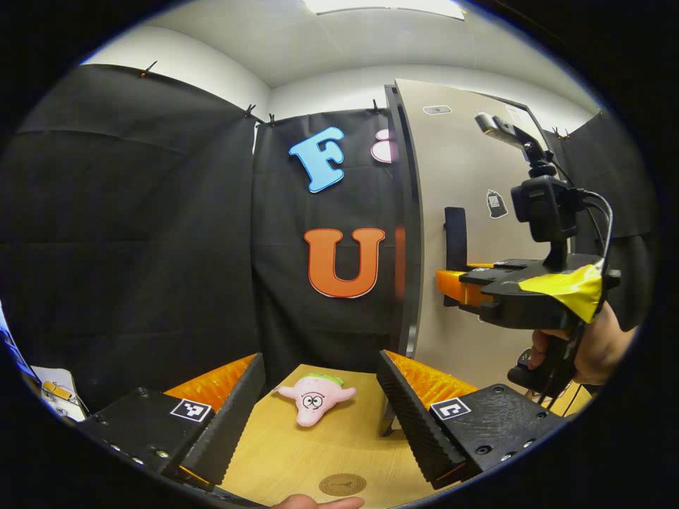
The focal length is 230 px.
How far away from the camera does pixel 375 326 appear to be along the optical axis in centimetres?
77.0

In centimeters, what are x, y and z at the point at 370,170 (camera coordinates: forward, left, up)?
(87.9, -13.2, 40.0)

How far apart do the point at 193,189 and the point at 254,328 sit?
2.224ft

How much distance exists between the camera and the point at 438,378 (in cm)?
9.9

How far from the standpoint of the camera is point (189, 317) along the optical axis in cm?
62.5

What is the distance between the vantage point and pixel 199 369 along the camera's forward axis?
61.0 centimetres

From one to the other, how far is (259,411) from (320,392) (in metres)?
0.175

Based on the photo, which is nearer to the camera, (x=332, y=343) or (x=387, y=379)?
(x=387, y=379)

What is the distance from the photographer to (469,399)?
0.212ft

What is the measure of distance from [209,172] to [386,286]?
834mm

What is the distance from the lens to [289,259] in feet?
2.834

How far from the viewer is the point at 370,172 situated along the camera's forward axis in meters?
0.876

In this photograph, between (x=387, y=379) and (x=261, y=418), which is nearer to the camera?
(x=387, y=379)

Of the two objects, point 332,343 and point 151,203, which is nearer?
point 151,203

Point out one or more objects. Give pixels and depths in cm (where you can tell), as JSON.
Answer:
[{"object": "pink plush toy", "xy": [313, 397], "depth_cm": 46.9}, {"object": "round brown coaster", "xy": [342, 485]}, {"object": "pale cabinet door", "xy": [476, 170]}, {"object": "wooden table", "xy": [285, 452]}]

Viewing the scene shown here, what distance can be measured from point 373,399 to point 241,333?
0.577m

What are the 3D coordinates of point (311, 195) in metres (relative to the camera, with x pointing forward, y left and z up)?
(0.902, 0.113, 0.278)

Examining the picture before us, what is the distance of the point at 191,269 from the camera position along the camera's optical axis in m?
0.654
